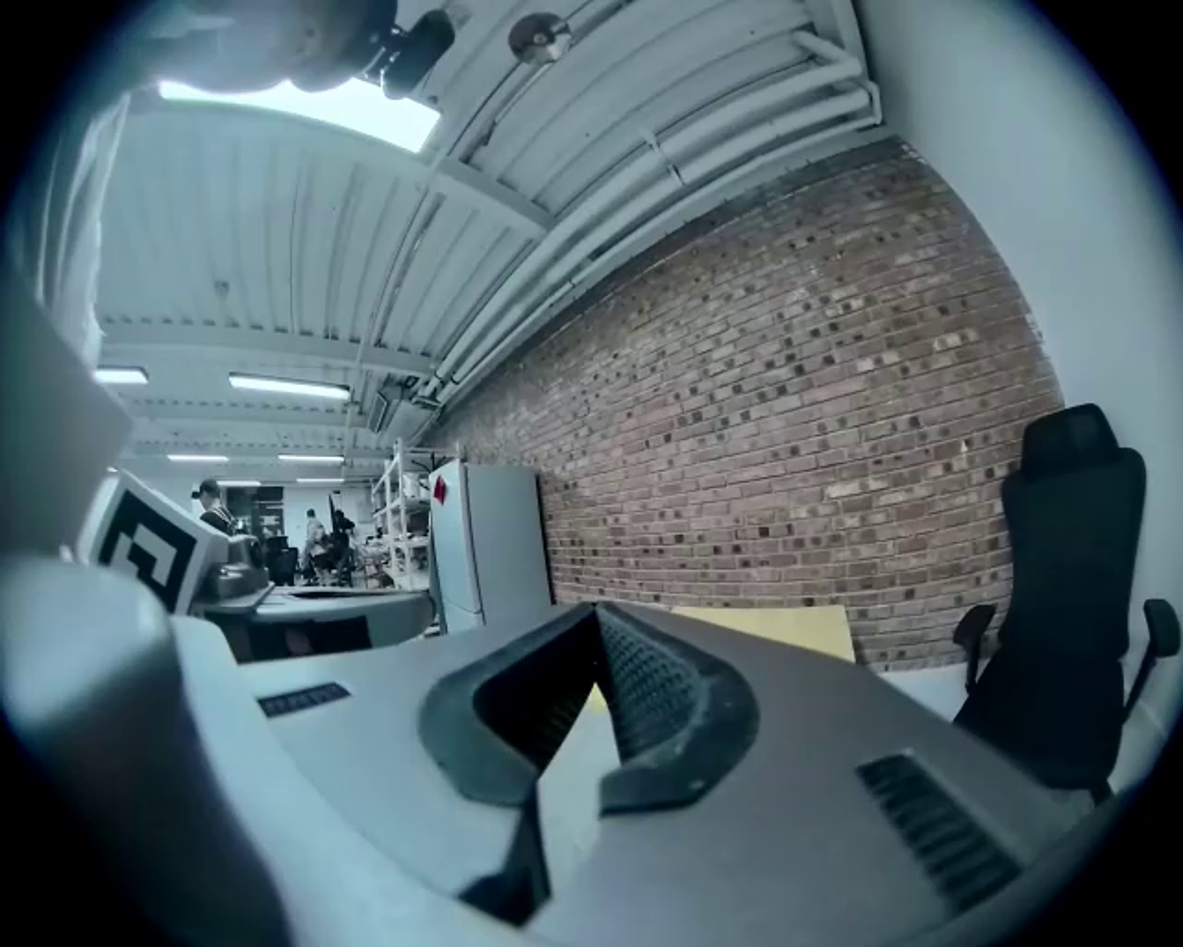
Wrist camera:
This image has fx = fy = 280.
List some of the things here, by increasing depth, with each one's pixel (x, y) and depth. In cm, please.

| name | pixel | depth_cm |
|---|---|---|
| yellow board | [825, 629] | 55.5 |
| white refrigerator | [487, 535] | 151.5 |
| white shelving rack | [402, 491] | 222.2 |

